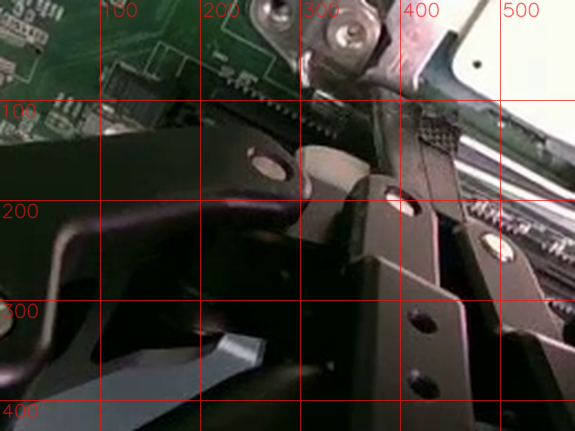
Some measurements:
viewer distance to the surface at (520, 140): 6.3 inches
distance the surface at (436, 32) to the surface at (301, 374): 2.9 inches
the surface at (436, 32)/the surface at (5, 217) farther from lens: the surface at (436, 32)
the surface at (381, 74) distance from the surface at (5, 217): 3.2 inches
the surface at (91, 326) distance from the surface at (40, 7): 3.1 inches
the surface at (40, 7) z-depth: 6.1 inches
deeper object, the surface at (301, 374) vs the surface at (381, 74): the surface at (381, 74)
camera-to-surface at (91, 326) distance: 3.8 inches
